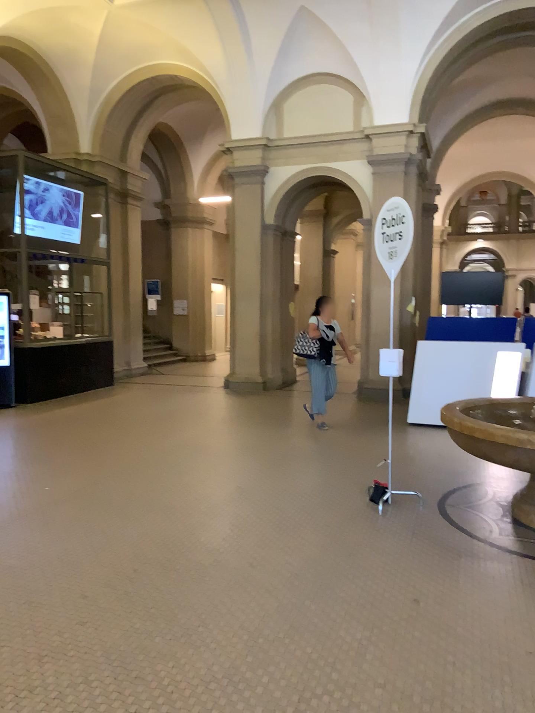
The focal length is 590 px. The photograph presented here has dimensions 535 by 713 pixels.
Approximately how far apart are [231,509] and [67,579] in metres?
1.44

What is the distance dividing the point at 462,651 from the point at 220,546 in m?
1.66

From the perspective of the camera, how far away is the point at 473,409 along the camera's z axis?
14.3 feet

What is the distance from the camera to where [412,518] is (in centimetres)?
434

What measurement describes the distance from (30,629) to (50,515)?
1545 millimetres

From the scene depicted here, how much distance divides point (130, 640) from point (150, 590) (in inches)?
18.8

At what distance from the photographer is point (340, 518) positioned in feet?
14.3

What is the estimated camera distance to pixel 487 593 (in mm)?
3281

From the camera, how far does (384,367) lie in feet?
15.2

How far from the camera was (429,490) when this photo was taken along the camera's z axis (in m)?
4.86

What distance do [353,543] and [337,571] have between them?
43 cm

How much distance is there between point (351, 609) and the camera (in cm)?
309

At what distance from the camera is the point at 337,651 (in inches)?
107

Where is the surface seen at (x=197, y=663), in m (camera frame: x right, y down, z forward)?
(-0.30, 1.40, 2.63)

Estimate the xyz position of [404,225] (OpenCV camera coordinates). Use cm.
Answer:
(107, -96, 460)

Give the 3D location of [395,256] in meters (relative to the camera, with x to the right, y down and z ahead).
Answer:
(1.01, -0.73, 4.65)

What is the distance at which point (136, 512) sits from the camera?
4.45 metres
